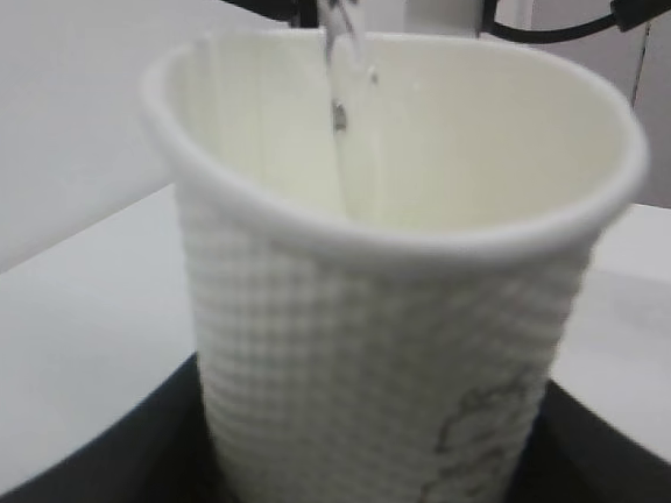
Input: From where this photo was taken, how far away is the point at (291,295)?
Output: 0.061 meters
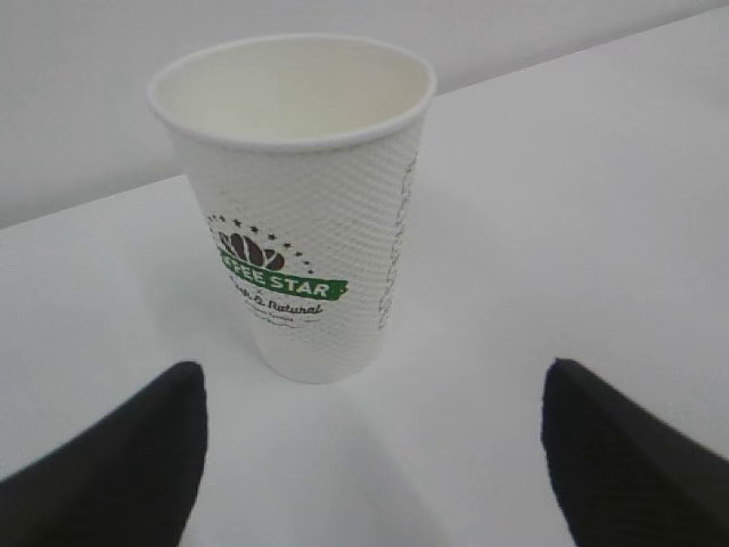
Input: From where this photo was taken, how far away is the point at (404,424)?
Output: 0.216 meters
